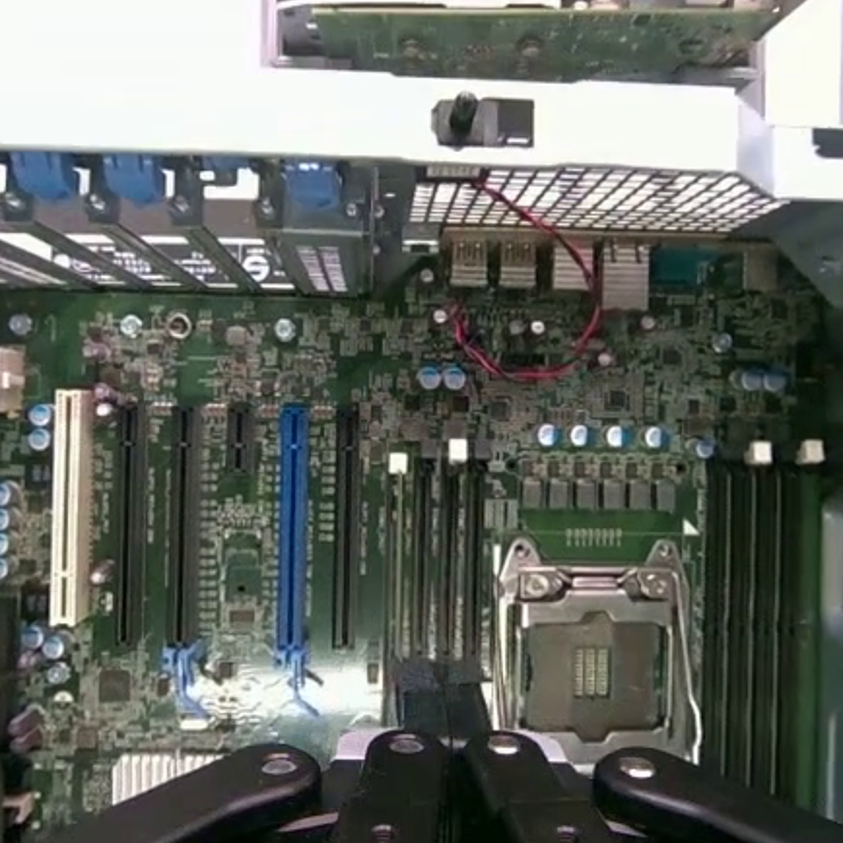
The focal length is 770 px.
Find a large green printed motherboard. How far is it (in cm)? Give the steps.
Location: (309, 509)
Endpoints: (13, 562), (814, 519)
Apparent size = sqrt((814 - 13)^2 + (562 - 519)^2) = 802 px
Physical size: about 31.0 cm
Depth = focal length * physical size / apparent size = 770 * 31.0 / 802 = 29.8 cm
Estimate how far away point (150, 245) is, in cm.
21.2
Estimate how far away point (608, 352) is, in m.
0.297
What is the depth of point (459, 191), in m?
0.223
